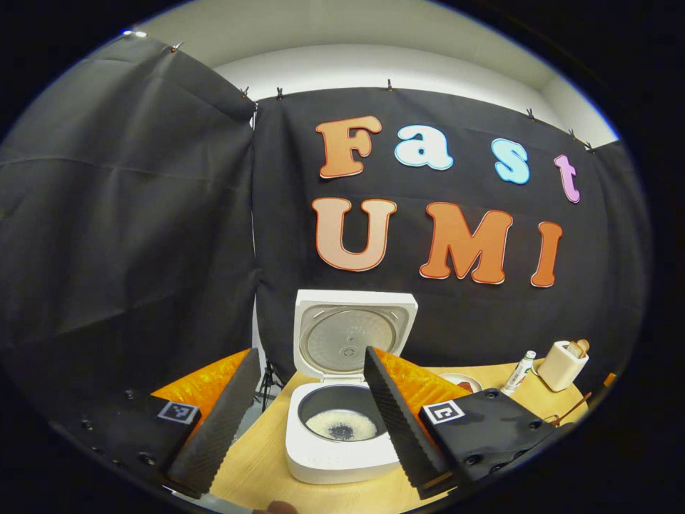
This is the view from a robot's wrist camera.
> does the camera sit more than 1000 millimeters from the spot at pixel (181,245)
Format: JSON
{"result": false}
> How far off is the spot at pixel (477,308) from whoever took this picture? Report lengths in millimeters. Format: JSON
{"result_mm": 783}
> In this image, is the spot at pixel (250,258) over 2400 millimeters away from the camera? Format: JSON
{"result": false}
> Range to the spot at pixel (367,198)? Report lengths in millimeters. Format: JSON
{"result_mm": 857}
